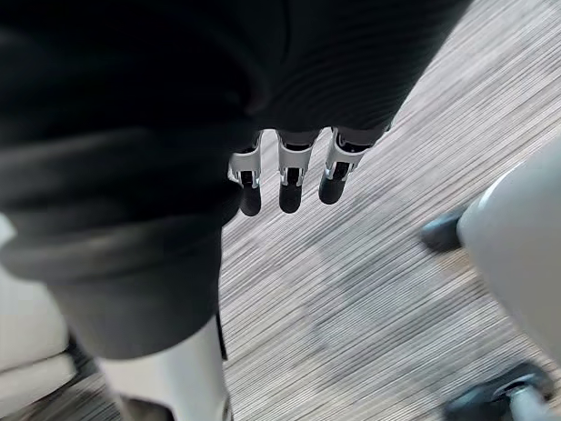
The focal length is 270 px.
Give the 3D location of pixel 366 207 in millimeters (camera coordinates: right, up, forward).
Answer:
(173, 4, 559)

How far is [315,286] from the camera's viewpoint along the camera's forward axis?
567 millimetres

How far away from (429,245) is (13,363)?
0.800 meters

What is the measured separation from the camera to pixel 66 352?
22.94 inches

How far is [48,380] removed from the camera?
20.64 inches

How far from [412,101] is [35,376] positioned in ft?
3.035

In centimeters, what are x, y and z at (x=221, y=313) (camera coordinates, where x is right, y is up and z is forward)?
(-13.9, -24.1, 62.6)

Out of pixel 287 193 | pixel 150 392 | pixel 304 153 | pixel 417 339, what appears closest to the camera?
pixel 150 392

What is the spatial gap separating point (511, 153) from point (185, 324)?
62.3 centimetres

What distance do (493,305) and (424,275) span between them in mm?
114

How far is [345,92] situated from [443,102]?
0.591 meters

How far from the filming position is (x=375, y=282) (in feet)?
1.745

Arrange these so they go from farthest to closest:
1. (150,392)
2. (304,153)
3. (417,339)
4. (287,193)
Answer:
(417,339) → (287,193) → (304,153) → (150,392)

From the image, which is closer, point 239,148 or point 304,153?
point 239,148

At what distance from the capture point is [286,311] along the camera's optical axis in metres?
0.578

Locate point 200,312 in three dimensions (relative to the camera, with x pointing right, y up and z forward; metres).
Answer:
(-0.019, -0.024, 0.062)

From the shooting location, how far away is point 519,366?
43.8 cm

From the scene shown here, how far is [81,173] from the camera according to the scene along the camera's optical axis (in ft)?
0.139

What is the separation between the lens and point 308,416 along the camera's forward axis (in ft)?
1.745

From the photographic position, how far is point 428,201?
1.721ft

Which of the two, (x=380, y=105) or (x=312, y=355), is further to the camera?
(x=312, y=355)

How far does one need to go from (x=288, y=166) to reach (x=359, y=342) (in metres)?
0.491

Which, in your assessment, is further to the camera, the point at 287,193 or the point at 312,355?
the point at 312,355
